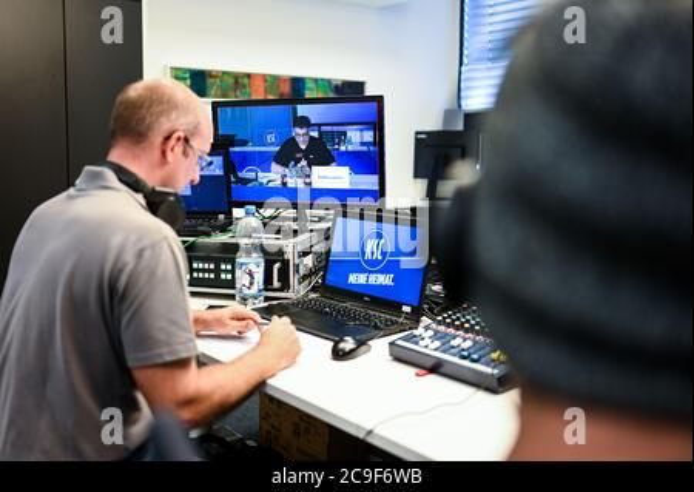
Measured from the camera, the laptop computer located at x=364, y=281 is 2.7m away.
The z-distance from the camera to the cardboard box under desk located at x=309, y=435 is 2.7m.
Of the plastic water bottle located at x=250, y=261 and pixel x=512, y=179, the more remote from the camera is the plastic water bottle located at x=250, y=261.
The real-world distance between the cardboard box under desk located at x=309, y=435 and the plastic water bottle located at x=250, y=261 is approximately 0.5m.
